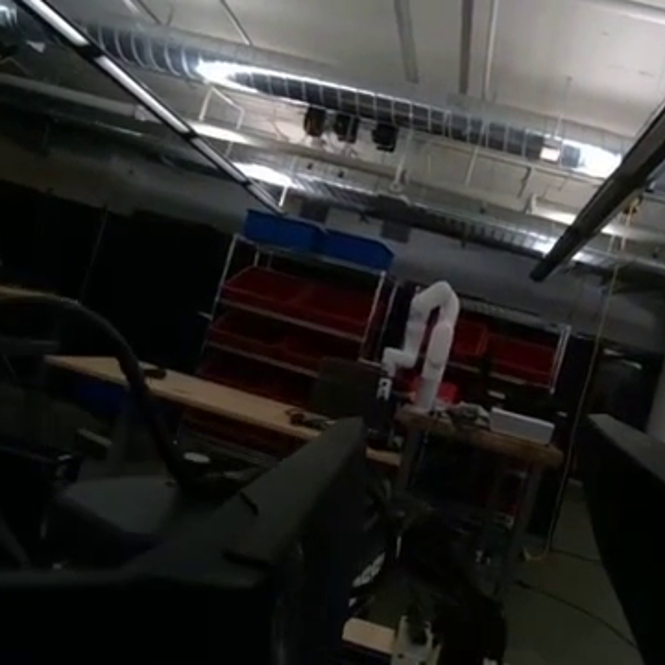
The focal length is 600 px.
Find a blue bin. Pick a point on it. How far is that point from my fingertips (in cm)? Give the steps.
Where the fingertips would meet: at (474, 442), depth ≈ 11.0 cm
Blue bin: at (270, 229), depth ≈ 413.9 cm
Forward = object depth - fingertip depth = 413.9 - 11.0 = 402.9 cm
Right of the fingertips ≈ -104.1 cm
Down from the fingertips ≈ -76.5 cm
Straight-line distance = sqrt(forward^2 + right^2 + down^2) = sqrt(402.9^2 + (-104.1)^2 + (-76.5)^2) = 423.1 cm
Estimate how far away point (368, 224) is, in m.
5.023
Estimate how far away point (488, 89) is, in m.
3.801
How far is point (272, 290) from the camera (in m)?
4.042
